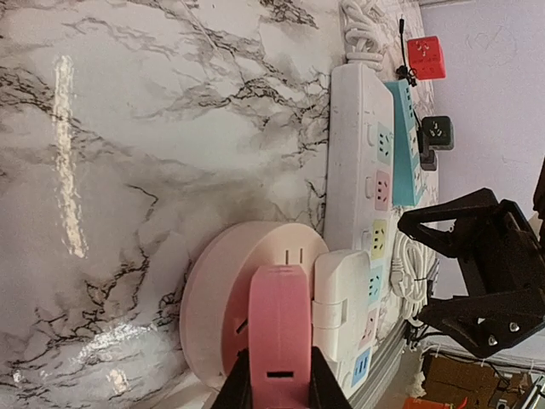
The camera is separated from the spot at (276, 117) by 6.9 inches.
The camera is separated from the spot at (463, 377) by 67.5 inches.
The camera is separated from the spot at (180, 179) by 5.0 inches.
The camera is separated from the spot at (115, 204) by 4.1 inches.
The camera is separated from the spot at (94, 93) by 3.6 inches.
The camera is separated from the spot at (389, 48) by 13.8 inches.
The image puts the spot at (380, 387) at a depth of 15.9 inches.
